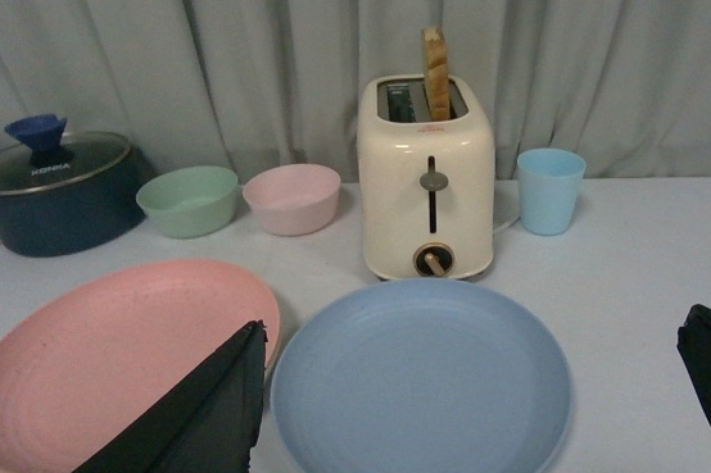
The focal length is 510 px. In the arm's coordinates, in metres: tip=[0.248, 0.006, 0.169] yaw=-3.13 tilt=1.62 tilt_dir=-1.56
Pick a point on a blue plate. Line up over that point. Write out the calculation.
Blue plate: at (422, 394)
Where the gripper would land: below the image
Error right in the image ≈ -0.007 m
Error up in the image ≈ 0.214 m
Image right, in the arm's axes = (cos(yaw), sin(yaw)) = (cos(-3.13), sin(-3.13)) = (-1.000, -0.012)
Image up, in the arm's axes = (-sin(yaw), cos(yaw)) = (0.012, -1.000)
Move = error right × image right + error up × image up = -0.007 × (-1.000, -0.012) + 0.214 × (0.012, -1.000) = (0.010, -0.214) m
Goal = tip + move = (0.248, 0.006) + (0.010, -0.214) = (0.258, -0.208) m
Length of the move = √(0.010² + (-0.214)²) = 0.214 m
Lined up already (within 0.02 m)? 0.214 ≥ 0.02, so no
